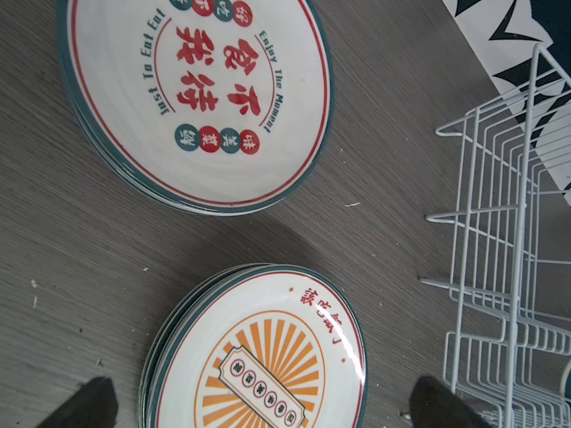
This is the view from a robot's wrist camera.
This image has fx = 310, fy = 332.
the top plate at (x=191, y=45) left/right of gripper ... left
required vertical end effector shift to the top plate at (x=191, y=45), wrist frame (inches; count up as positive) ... +3.7
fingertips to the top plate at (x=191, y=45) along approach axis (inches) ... 7.4
